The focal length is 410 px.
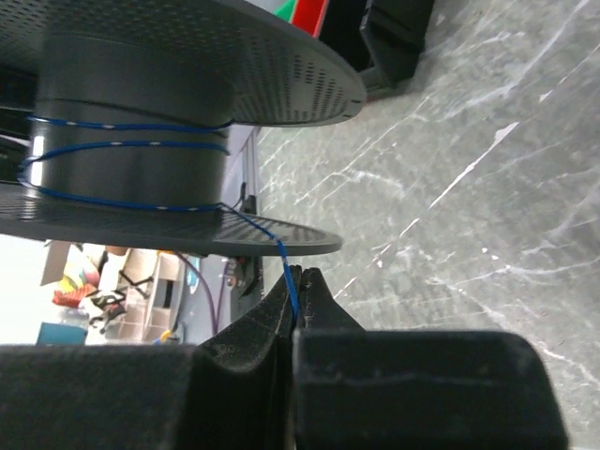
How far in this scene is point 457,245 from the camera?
1.040ft

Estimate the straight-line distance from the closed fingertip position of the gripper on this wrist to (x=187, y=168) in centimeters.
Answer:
7.1

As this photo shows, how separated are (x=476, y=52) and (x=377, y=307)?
250 mm

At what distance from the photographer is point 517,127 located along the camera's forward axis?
0.962 ft

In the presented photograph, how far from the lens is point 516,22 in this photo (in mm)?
319

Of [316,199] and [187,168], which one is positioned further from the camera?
[316,199]

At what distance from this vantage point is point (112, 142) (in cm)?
16.1

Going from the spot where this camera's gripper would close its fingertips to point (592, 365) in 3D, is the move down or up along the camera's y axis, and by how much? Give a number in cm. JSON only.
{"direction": "down", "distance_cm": 5.9}

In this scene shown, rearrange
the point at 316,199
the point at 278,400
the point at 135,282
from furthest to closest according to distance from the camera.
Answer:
the point at 135,282 > the point at 316,199 > the point at 278,400

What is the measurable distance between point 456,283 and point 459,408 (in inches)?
11.89

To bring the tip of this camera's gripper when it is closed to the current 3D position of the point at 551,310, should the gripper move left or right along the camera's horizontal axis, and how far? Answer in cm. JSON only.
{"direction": "right", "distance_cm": 15.2}

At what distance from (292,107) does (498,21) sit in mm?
245

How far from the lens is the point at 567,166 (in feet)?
0.828

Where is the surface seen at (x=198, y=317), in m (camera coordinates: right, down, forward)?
(-0.227, 0.207, 0.926)

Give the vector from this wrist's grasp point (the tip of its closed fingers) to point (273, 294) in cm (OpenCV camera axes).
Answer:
(-0.9, 0.1, -4.0)

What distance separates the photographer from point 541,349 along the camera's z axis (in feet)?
0.784

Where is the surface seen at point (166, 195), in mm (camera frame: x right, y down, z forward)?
(-56, -12, 173)

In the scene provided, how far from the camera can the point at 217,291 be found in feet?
2.784

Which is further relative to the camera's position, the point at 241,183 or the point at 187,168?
the point at 241,183

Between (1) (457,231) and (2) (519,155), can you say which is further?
(1) (457,231)

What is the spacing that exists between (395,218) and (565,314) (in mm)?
186

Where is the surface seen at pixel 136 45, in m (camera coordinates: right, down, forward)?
(-0.060, -0.066, 0.153)

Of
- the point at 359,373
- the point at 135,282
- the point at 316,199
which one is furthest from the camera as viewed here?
the point at 135,282

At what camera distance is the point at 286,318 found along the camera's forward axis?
93 mm

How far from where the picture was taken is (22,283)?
120.95 inches

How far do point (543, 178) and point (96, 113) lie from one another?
0.265m

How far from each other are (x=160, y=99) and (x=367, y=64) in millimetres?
411
